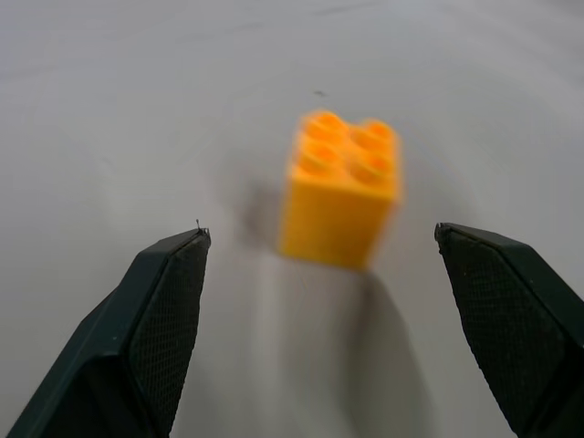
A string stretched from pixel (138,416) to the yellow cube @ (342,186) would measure 8cm.
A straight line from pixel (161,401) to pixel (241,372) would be 4cm long.
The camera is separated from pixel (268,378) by 10cm.
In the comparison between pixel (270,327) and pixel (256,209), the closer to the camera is pixel (270,327).
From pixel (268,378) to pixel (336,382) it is 2cm.
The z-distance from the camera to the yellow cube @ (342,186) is 11cm.
